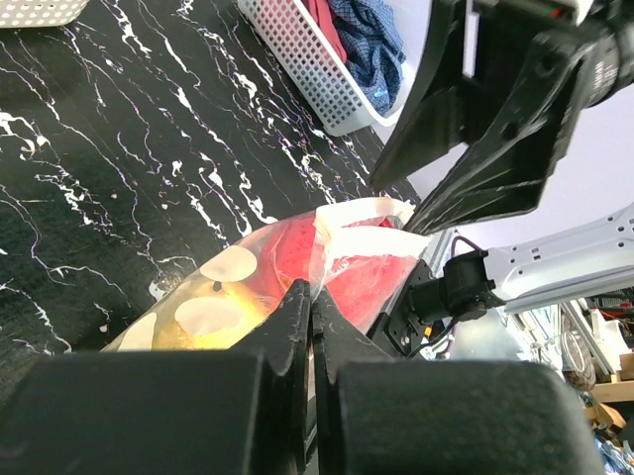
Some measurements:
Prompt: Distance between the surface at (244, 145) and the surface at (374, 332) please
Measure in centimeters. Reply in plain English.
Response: The actual distance between the surface at (244, 145) and the surface at (374, 332) is close to 31.5 cm.

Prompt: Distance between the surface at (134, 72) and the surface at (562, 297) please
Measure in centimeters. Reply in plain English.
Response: The actual distance between the surface at (134, 72) and the surface at (562, 297) is close to 83.1 cm.

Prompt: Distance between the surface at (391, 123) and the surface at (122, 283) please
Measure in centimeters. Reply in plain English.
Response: The actual distance between the surface at (391, 123) and the surface at (122, 283) is close to 44.7 cm.

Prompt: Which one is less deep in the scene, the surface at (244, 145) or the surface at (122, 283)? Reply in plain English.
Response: In the comparison between the surface at (244, 145) and the surface at (122, 283), the closer to the camera is the surface at (122, 283).

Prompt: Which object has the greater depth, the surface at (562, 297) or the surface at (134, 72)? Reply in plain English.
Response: Of the surface at (562, 297) and the surface at (134, 72), the one farther from the camera is the surface at (562, 297).

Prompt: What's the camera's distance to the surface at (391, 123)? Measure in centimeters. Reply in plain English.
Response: Seen from the camera, the surface at (391, 123) lies at a depth of 60.0 cm.

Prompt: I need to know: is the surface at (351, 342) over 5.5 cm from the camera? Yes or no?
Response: Yes.

